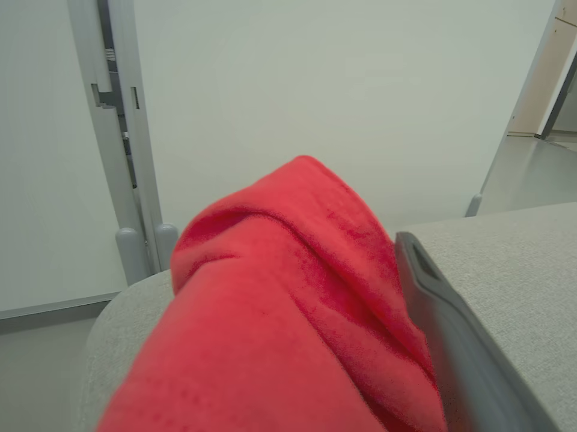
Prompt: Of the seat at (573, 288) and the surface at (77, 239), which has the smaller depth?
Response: the seat at (573, 288)

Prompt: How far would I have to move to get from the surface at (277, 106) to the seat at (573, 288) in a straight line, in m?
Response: 0.565 m

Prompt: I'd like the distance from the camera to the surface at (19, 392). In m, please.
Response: 0.556 m

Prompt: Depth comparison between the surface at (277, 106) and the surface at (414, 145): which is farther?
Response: the surface at (414, 145)

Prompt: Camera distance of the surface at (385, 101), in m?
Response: 0.658 m

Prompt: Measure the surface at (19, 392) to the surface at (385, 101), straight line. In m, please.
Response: 0.918 m

